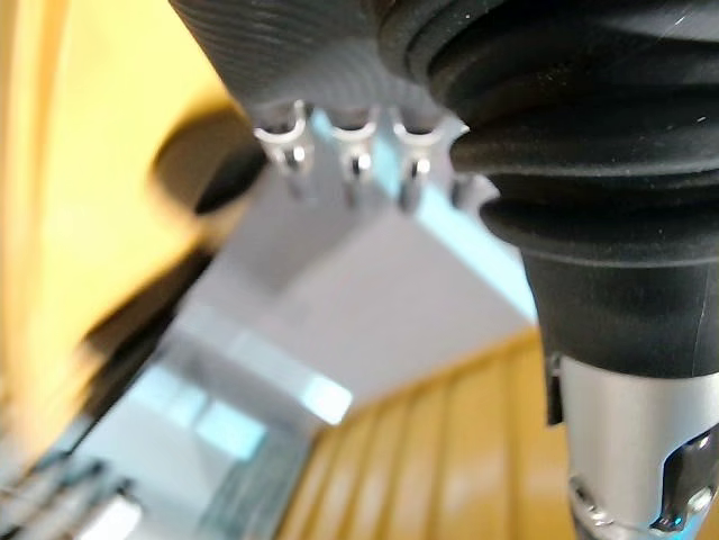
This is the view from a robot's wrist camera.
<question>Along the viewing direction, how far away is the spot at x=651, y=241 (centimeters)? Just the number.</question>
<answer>5.4</answer>
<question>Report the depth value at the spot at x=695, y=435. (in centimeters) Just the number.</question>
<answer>7.6</answer>
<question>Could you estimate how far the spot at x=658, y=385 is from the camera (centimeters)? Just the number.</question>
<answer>7.2</answer>
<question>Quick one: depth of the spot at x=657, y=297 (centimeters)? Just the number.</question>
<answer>6.4</answer>
